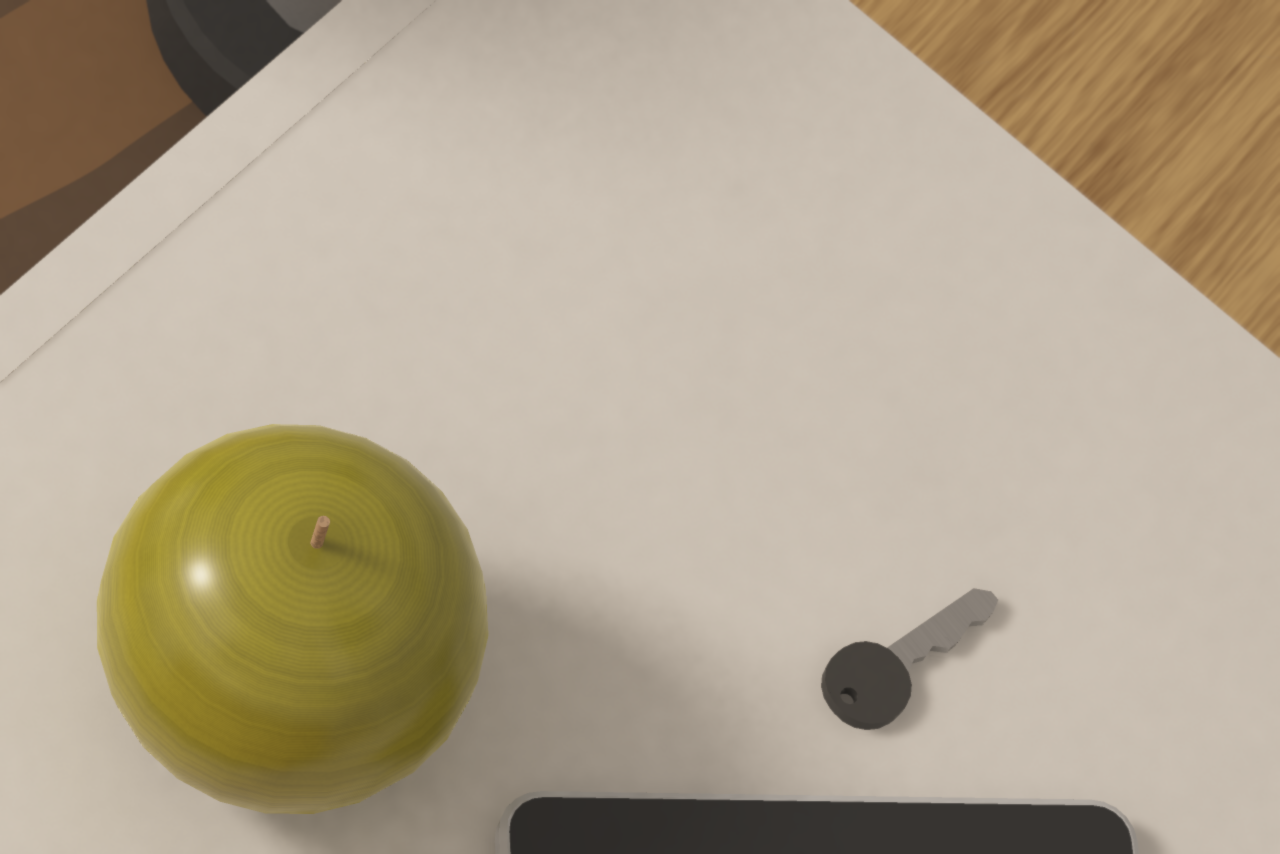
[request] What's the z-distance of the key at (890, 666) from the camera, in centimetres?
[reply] 90.8 cm
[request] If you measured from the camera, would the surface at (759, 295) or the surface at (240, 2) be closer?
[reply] the surface at (759, 295)
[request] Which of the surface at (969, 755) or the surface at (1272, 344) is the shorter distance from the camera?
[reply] the surface at (969, 755)
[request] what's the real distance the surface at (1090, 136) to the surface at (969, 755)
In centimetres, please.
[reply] 143.4 cm
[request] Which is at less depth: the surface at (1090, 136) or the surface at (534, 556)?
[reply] the surface at (534, 556)
